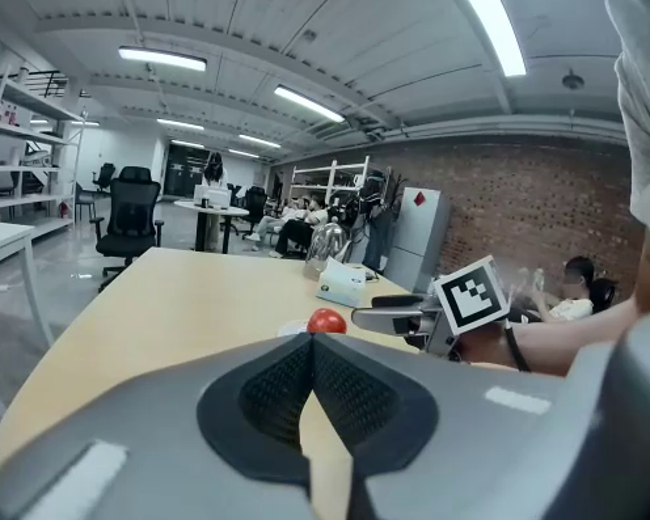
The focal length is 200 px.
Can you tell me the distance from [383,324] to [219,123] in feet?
19.332

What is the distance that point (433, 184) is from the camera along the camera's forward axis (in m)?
2.823

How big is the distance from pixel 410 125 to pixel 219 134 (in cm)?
461.1

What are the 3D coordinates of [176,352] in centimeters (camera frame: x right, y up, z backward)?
(-24.3, -16.2, -26.9)

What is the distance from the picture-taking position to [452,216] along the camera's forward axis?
8.605 feet

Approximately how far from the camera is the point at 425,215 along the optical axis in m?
2.375

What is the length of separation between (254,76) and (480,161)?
359.9 centimetres

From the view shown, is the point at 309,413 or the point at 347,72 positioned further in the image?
the point at 347,72

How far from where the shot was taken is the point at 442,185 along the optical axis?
8.899 ft

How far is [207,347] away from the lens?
0.308 m

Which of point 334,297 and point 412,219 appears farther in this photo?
point 412,219

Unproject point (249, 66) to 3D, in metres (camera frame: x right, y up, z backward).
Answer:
(-1.004, 2.669, -1.892)

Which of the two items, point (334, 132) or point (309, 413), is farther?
point (334, 132)

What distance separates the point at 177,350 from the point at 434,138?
3.813 metres

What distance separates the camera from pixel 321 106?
8.091ft

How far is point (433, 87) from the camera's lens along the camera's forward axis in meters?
1.893

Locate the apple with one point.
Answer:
[326,320]

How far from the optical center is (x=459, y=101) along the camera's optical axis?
1.983m
